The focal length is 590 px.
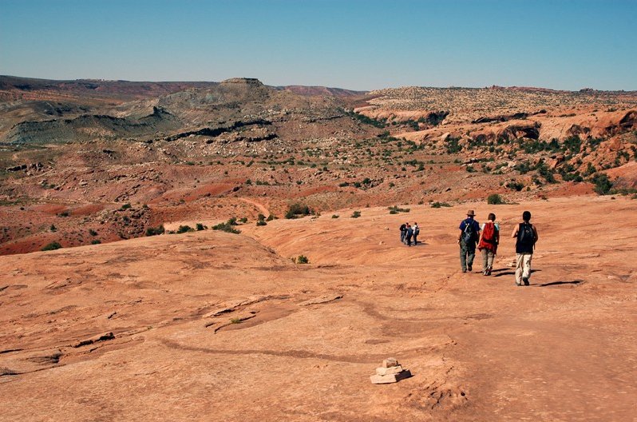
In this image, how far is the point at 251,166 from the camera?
7419 centimetres

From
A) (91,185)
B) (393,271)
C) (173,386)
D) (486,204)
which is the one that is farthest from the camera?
(91,185)

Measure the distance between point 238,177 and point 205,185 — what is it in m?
4.55

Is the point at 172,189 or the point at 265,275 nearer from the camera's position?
the point at 265,275

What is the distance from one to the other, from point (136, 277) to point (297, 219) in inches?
1005

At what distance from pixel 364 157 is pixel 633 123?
32124mm

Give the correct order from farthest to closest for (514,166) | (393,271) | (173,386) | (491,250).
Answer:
(514,166), (393,271), (491,250), (173,386)

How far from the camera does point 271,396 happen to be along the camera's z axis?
7656 mm

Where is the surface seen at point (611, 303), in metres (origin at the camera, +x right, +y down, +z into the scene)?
(5.57, 1.75, 11.28)

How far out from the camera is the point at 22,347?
12.4m

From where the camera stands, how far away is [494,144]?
73.1m

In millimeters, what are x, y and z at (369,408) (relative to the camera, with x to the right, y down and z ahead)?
(594, 2281, 6859)

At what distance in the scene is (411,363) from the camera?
27.3ft

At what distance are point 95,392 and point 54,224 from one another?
133 ft

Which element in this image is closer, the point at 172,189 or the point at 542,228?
the point at 542,228

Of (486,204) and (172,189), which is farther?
(172,189)

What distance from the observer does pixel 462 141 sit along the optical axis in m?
78.1

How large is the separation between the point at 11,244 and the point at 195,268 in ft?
81.7

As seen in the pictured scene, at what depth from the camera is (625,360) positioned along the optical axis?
25.9ft

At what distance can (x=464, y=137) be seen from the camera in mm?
78875

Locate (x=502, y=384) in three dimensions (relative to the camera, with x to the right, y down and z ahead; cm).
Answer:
(225, 212, 727)

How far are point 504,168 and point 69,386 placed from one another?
5247cm

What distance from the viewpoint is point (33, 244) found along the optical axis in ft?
127
